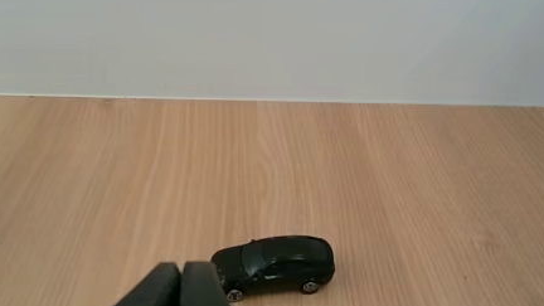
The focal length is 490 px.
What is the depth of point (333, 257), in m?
0.262
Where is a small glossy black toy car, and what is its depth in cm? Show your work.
Position in the image: (282, 262)
Opposite edges: (270, 238), (275, 288)
Apparent span = √((275 − 270)² + (288 − 238)²) = 50 px
True span ≈ 2.7 cm
Distance from the camera = focal length × true span ÷ apparent span = 490 × 2.7 ÷ 50 = 26.5 cm
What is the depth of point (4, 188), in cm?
33.2
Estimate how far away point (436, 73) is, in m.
0.414
